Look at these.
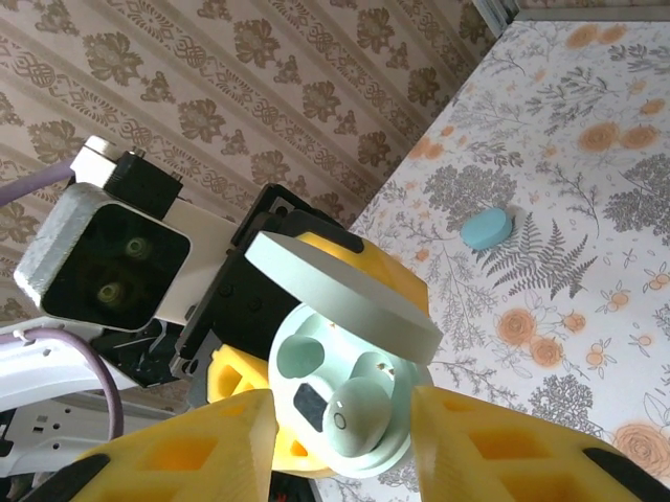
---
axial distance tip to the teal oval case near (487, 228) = 381 millimeters
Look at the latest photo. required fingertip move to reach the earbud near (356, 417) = right: 3 millimeters; down: 8 millimeters; forward: 4 millimeters
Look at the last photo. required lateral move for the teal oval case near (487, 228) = right
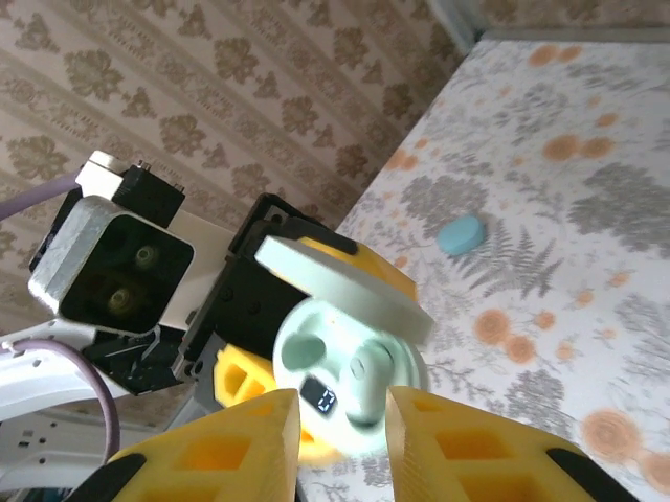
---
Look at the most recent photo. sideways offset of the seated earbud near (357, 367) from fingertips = right: 5 millimeters
